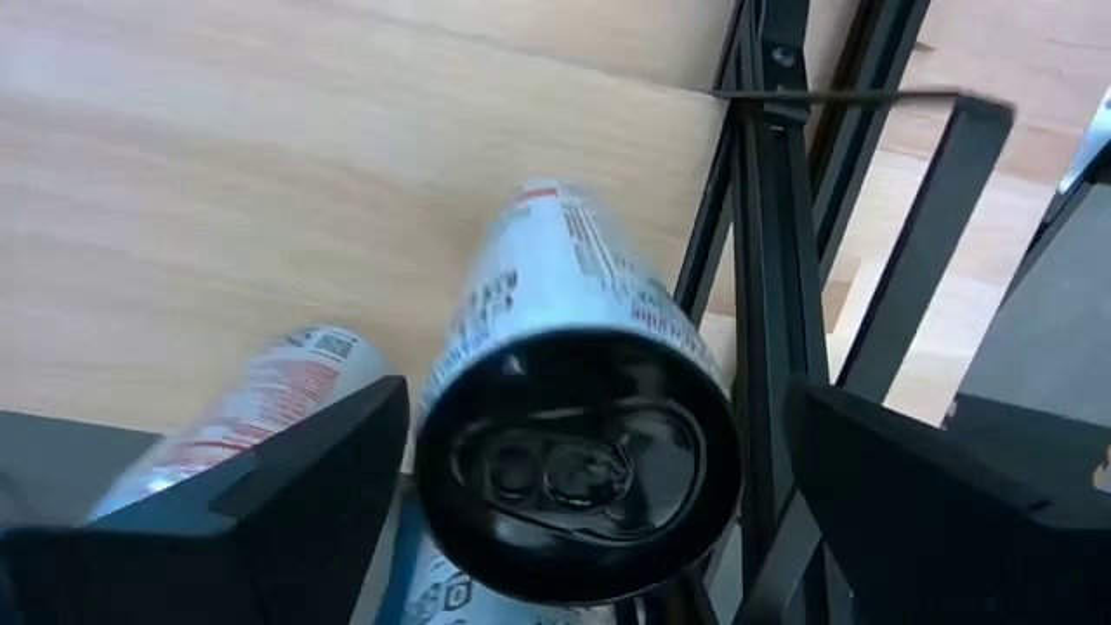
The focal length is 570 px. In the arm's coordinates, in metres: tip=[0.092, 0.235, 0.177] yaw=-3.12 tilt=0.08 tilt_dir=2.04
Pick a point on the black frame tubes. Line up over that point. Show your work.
Black frame tubes: at (762, 313)
Going straight down, the gripper lands at: (604, 408)
Error right in the picture ~ 0.060 m
Error up in the picture ~ -0.013 m (measured parallel to the ground, though from here the point appears above the landing spot)
Picture right, in the arm's axes = (cos(yaw), sin(yaw)) = (cos(-3.12), sin(-3.12)) = (-1.000, -0.022)
Picture up, in the arm's axes = (-sin(yaw), cos(yaw)) = (0.022, -1.000)
Move = error right * picture right + error up * picture up = 0.060 * (-1.000, -0.022) + (-0.013) * (0.022, -1.000) = (-0.060, 0.012) m
Target = tip + move = (0.092, 0.235) + (-0.060, 0.012) = (0.032, 0.247) m
Distance to move = sqrt((-0.060)**2 + 0.012**2) = 0.061 m
Already lined up (within 0.02 m)? 0.061 >= 0.02, so no
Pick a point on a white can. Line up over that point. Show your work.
White can: at (573, 433)
Going straight down, the gripper lands at: (604, 408)
Error right in the picture ~ -0.007 m
Error up in the picture ~ 0.004 m
Picture right, in the arm's axes = (cos(yaw), sin(yaw)) = (cos(-3.12), sin(-3.12)) = (-1.000, -0.022)
Picture up, in the arm's axes = (-sin(yaw), cos(yaw)) = (0.022, -1.000)
Move = error right * picture right + error up * picture up = -0.007 * (-1.000, -0.022) + 0.004 * (0.022, -1.000) = (0.007, -0.004) m
Target = tip + move = (0.092, 0.235) + (0.007, -0.004) = (0.099, 0.231) m
Distance to move = sqrt(0.007**2 + (-0.004)**2) = 0.008 m
Already lined up (within 0.02 m)? 0.008 < 0.02, so yes
